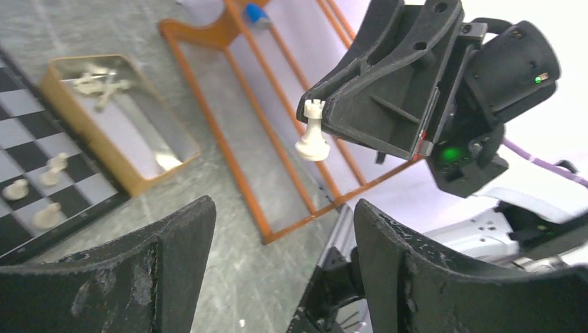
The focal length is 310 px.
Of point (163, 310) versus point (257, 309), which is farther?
point (257, 309)

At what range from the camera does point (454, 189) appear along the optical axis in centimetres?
32.3

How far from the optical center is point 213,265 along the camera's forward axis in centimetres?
44.8

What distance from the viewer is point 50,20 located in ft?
1.497

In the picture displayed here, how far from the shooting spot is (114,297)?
67mm

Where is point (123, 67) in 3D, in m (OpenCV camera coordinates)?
(-0.262, -0.153, 0.470)

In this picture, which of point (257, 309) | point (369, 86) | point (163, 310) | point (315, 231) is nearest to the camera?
point (163, 310)

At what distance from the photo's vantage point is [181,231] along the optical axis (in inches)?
4.15

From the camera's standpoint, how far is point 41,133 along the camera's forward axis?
351 millimetres

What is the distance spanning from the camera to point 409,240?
0.092 meters

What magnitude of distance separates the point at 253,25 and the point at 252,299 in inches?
20.21

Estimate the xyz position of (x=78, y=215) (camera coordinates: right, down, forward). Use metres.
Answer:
(-0.238, 0.054, 0.336)

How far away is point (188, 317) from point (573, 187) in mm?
458

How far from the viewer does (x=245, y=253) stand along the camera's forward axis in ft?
1.656

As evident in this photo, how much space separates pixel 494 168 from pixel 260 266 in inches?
14.62

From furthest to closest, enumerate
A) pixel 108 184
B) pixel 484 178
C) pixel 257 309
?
pixel 257 309, pixel 108 184, pixel 484 178

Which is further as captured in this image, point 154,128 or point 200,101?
point 200,101

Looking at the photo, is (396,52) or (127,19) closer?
(396,52)

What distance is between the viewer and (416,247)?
0.285 feet

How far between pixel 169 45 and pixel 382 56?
0.576m

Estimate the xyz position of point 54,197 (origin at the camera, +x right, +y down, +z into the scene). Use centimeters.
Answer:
(-25.8, 3.3, 32.8)

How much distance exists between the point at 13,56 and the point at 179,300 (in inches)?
18.34

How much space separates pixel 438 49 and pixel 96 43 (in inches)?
21.01
